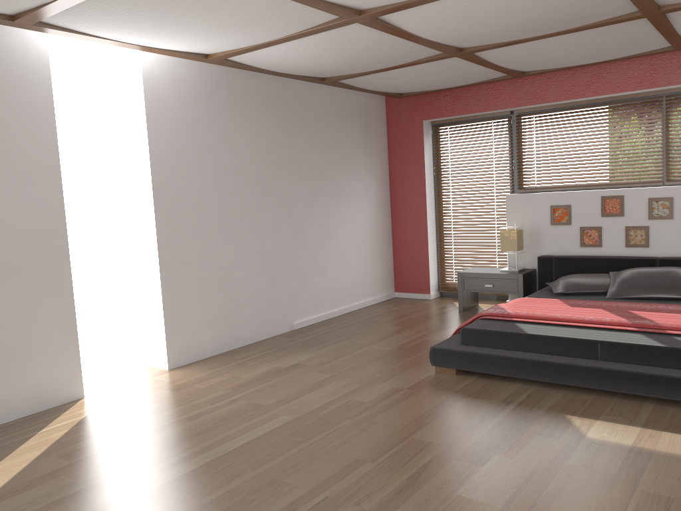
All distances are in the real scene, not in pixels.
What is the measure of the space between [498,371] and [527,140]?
11.0 feet

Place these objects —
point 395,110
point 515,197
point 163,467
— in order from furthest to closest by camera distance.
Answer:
point 395,110 → point 515,197 → point 163,467

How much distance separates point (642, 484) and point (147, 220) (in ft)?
12.1

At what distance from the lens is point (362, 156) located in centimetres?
673

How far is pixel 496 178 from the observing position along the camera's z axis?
261 inches

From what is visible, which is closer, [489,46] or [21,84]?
[21,84]

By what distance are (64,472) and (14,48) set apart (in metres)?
2.58

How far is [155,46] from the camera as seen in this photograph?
4006 mm

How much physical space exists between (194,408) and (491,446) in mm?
1863

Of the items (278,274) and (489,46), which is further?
(278,274)

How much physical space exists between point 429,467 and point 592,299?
2795 millimetres

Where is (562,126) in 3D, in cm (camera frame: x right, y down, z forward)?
(230, -133, 610)

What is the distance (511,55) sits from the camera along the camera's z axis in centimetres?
485

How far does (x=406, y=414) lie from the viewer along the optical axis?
3441mm

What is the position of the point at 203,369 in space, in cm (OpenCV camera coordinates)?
(-107, 89, 461)

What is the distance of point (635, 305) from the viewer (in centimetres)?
441

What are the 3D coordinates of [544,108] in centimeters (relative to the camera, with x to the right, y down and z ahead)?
(213, -154, 615)

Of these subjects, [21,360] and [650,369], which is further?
[21,360]

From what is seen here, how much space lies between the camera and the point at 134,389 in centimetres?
421

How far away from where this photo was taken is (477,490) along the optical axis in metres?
2.53

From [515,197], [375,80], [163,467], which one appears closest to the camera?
[163,467]

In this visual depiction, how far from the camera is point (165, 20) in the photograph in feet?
10.9

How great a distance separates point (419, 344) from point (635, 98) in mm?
3219
